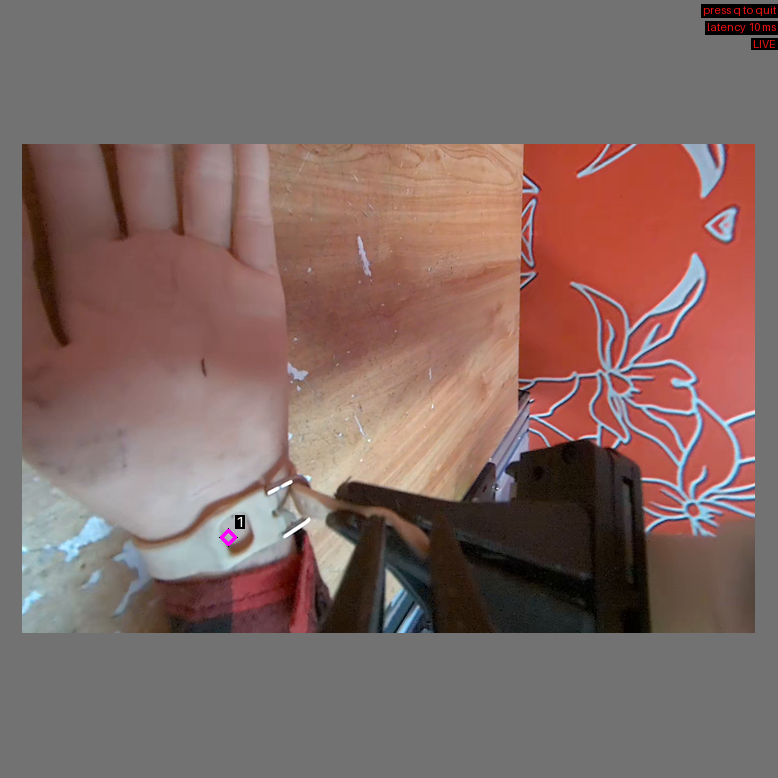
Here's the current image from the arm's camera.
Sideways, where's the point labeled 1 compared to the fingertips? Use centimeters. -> left: 7.1 centimetres
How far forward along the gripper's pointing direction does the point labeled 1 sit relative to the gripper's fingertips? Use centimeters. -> 2.7 centimetres
